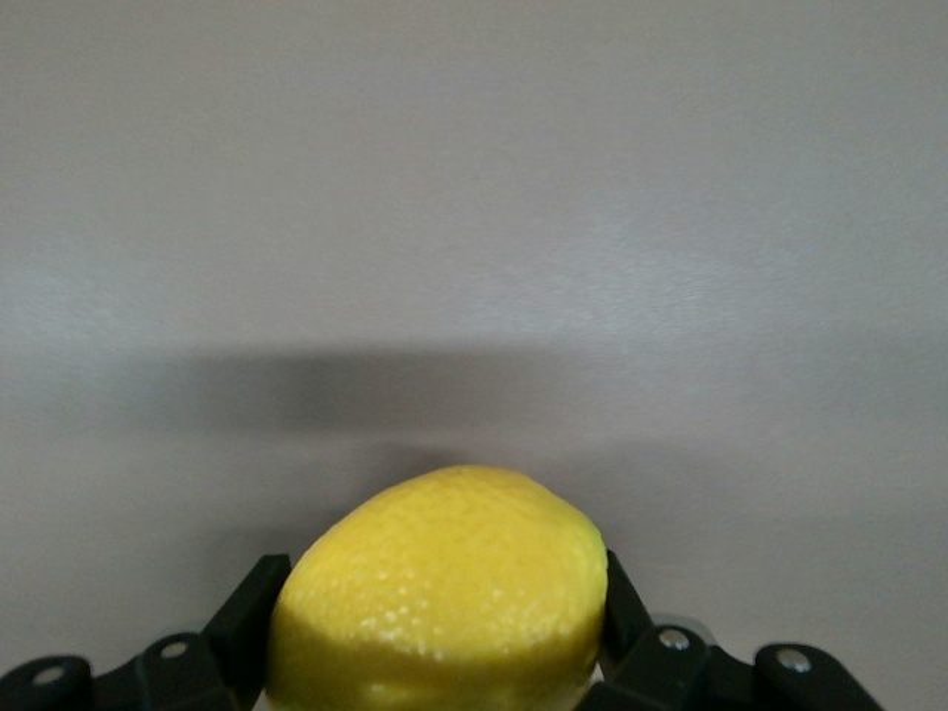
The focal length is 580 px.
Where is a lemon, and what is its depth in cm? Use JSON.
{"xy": [452, 596], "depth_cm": 11.5}
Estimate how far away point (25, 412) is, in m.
0.202
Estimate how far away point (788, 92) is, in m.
0.186
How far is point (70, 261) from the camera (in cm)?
20.0
